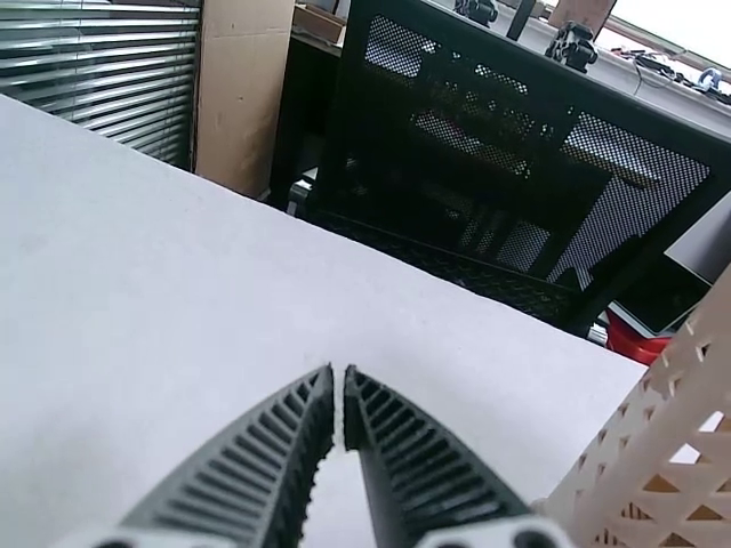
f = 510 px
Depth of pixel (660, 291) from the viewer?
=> 135.5 cm
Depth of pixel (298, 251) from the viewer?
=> 37.5 cm
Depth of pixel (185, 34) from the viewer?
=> 82.5 cm
